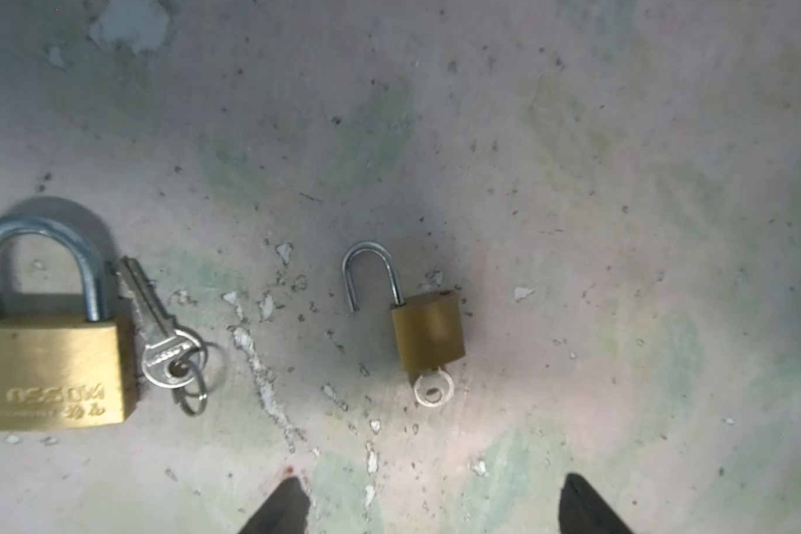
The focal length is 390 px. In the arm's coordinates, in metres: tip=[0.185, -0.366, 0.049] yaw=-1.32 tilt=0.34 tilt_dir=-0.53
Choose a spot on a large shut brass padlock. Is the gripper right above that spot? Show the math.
Large shut brass padlock: at (42, 363)
Spot straight below the gripper: (395, 402)
Gap right in the picture: about -0.090 m
Gap up in the picture: about 0.027 m
Picture right, in the arm's axes = (cos(yaw), sin(yaw)) = (cos(-1.32), sin(-1.32)) = (0.248, -0.969)
Picture up, in the arm's axes = (-sin(yaw), cos(yaw)) = (0.969, 0.248)
Move = gap right * picture right + gap up * picture up = -0.090 * (0.248, -0.969) + 0.027 * (0.969, 0.248) = (0.004, 0.094) m
New position = tip + move = (0.185, -0.366) + (0.004, 0.094) = (0.189, -0.272) m
Length of the move = sqrt(0.004^2 + 0.094^2) = 0.094 m
Lined up (within 0.02 m)? 0.094 >= 0.02, so no
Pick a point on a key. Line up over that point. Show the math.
Key: at (435, 387)
Spot straight below the gripper: (395, 402)
Gap right in the picture: about 0.014 m
Gap up in the picture: about 0.004 m
Picture right, in the arm's axes = (cos(yaw), sin(yaw)) = (cos(-1.32), sin(-1.32)) = (0.248, -0.969)
Picture up, in the arm's axes = (-sin(yaw), cos(yaw)) = (0.969, 0.248)
Move = gap right * picture right + gap up * picture up = 0.014 * (0.248, -0.969) + 0.004 * (0.969, 0.248) = (0.007, -0.013) m
New position = tip + move = (0.185, -0.366) + (0.007, -0.013) = (0.192, -0.379) m
Length of the move = sqrt(0.007^2 + (-0.013)^2) = 0.015 m
Lined up to begin with (within 0.02 m)? 0.015 < 0.02, so yes
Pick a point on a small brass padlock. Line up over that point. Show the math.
Small brass padlock: at (427, 333)
Spot straight below the gripper: (395, 402)
Gap right in the picture: about 0.009 m
Gap up in the picture: about 0.026 m
Picture right, in the arm's axes = (cos(yaw), sin(yaw)) = (cos(-1.32), sin(-1.32)) = (0.248, -0.969)
Picture up, in the arm's axes = (-sin(yaw), cos(yaw)) = (0.969, 0.248)
Move = gap right * picture right + gap up * picture up = 0.009 * (0.248, -0.969) + 0.026 * (0.969, 0.248) = (0.027, -0.002) m
New position = tip + move = (0.185, -0.366) + (0.027, -0.002) = (0.212, -0.368) m
Length of the move = sqrt(0.027^2 + (-0.002)^2) = 0.027 m
Lined up to begin with (within 0.02 m)? 0.027 >= 0.02, so no
